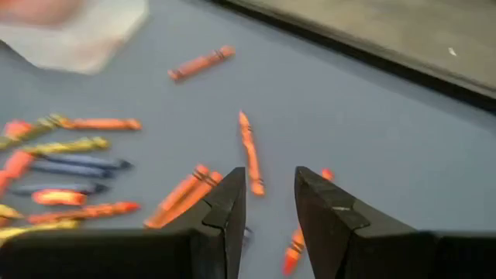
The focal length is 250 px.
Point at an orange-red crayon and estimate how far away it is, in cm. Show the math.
Position in the image: (204, 62)
Edges: (170, 77), (234, 48)
Size in pixels = √((234 - 170)² + (77 - 48)²) = 70 px
True size ≈ 9.4 cm
Depth = focal length · true size / size in pixels = 250 · 9.4 / 70 = 33.6 cm
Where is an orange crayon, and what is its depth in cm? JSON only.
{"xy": [187, 189], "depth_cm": 21.9}
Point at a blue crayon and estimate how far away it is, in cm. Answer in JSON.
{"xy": [42, 166], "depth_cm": 24.6}
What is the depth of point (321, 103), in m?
0.278
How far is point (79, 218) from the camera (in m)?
0.214
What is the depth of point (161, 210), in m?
0.208
